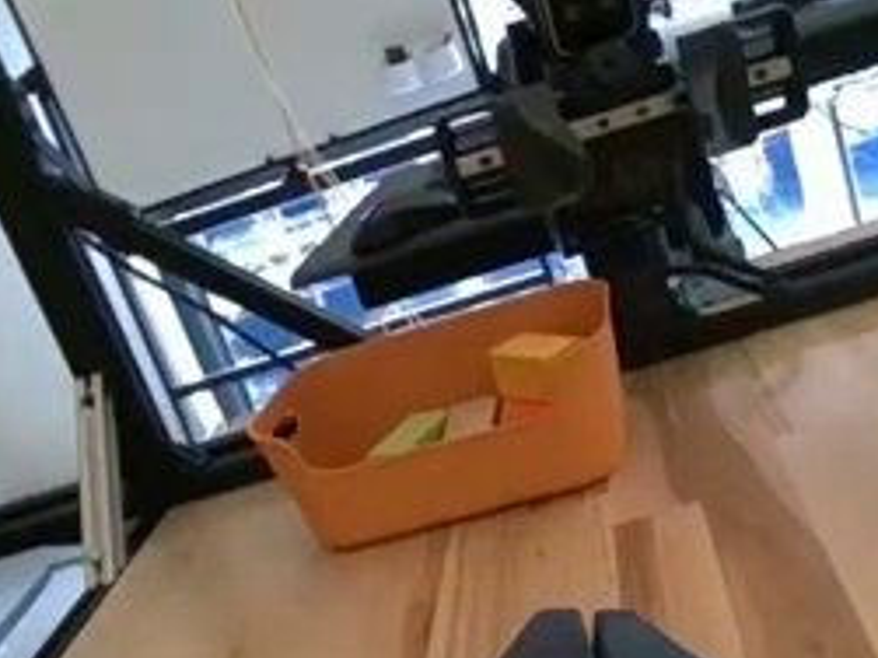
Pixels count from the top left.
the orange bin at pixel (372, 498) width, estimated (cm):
19.0
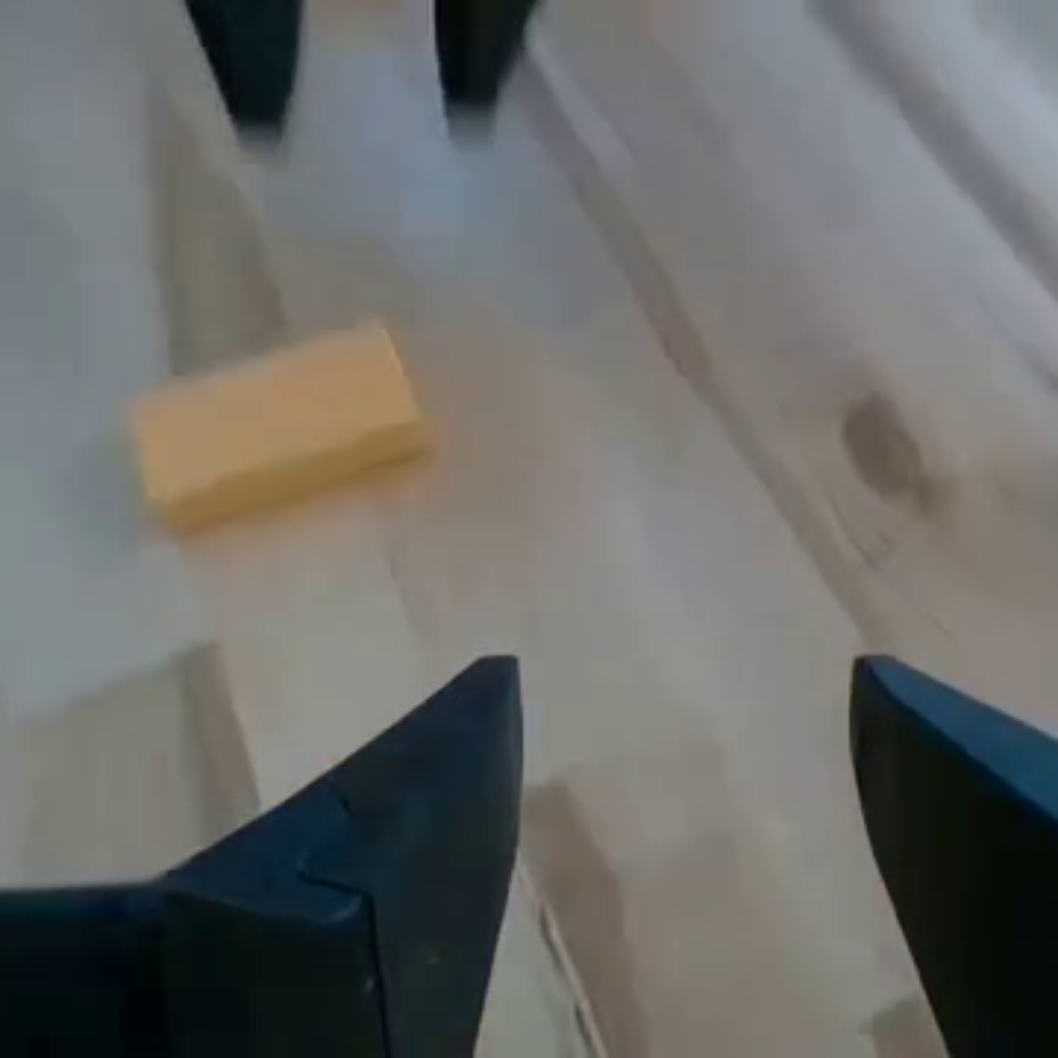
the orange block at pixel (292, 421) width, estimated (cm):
3.3
